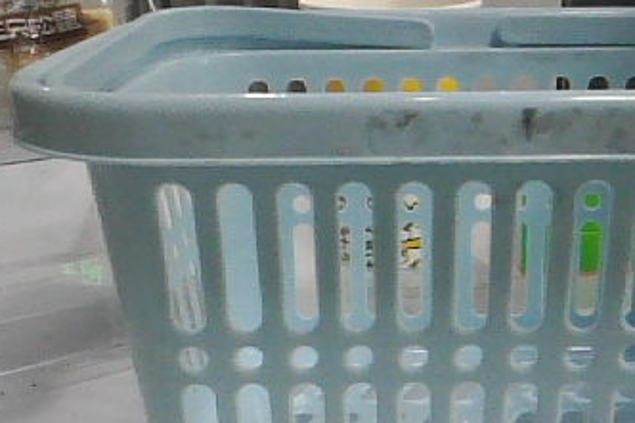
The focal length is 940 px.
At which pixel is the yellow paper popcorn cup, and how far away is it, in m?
(345, 2), 0.667 m
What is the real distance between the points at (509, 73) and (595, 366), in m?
0.205
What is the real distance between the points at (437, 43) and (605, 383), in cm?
22.8
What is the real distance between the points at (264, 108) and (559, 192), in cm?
9.5
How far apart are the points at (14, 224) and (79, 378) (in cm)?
29.7
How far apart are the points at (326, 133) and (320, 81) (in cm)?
21.6
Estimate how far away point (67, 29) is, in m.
0.565
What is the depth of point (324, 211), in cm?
30.1
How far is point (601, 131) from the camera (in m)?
0.270
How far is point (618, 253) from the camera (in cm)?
30.6
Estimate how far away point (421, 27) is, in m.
0.473
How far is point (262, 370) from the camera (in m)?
0.327
